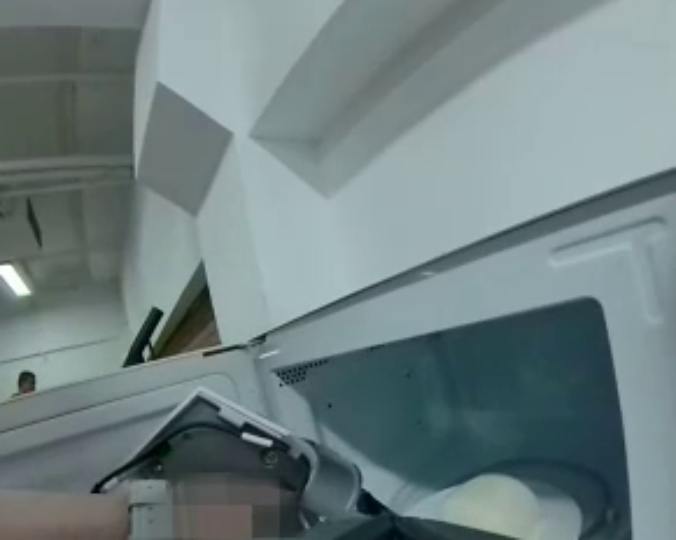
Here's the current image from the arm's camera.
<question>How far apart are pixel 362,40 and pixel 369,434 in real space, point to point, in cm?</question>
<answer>roughly 63.4cm</answer>
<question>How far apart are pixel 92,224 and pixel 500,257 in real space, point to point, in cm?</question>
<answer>roughly 516.0cm</answer>
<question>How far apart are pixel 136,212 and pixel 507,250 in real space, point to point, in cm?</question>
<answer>roughly 325.5cm</answer>
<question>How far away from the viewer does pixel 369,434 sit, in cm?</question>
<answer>roughly 38.2cm</answer>
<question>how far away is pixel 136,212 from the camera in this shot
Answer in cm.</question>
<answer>roughly 284.7cm</answer>
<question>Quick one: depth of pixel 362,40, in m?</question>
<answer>roughly 0.594m</answer>
